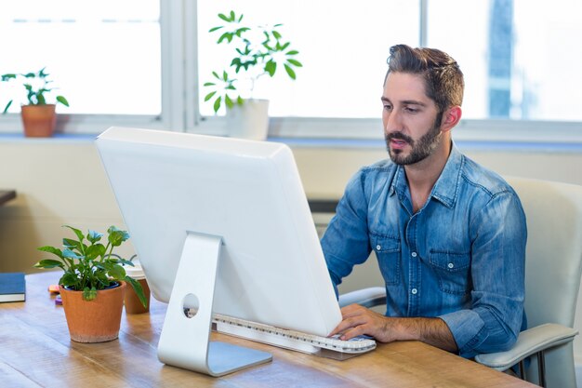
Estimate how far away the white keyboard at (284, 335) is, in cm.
277.5
